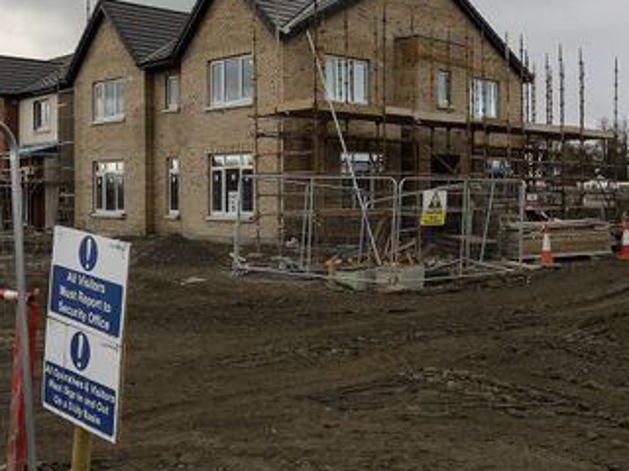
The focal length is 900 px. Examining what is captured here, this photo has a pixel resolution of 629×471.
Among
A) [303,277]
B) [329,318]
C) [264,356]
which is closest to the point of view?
[264,356]

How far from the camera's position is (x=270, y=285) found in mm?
17428

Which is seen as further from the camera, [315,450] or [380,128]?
[380,128]

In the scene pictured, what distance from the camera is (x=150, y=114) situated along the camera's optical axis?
30.0 m

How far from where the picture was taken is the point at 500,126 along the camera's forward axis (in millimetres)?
26506

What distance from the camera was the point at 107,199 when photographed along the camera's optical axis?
32.0 meters

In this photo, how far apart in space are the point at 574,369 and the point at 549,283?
7.49m

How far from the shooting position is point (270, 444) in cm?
677

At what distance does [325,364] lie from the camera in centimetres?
986

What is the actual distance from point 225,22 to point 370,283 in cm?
1322

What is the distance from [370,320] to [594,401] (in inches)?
200

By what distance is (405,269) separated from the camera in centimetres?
1667

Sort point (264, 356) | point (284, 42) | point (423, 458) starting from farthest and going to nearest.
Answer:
point (284, 42), point (264, 356), point (423, 458)

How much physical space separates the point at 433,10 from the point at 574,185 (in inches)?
295

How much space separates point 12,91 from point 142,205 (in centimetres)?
1221

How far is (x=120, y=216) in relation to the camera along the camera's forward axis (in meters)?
31.2

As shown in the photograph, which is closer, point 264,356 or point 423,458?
point 423,458

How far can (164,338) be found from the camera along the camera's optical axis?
11.7m

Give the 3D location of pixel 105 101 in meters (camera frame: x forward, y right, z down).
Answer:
(32.12, -7.35, -4.73)

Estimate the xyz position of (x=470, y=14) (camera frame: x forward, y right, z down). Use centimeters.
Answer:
(3020, 519, -732)

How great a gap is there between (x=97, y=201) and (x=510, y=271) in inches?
724

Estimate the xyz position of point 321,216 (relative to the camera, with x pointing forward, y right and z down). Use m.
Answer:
(21.53, 0.17, -0.44)

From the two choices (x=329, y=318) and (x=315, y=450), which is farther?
(x=329, y=318)
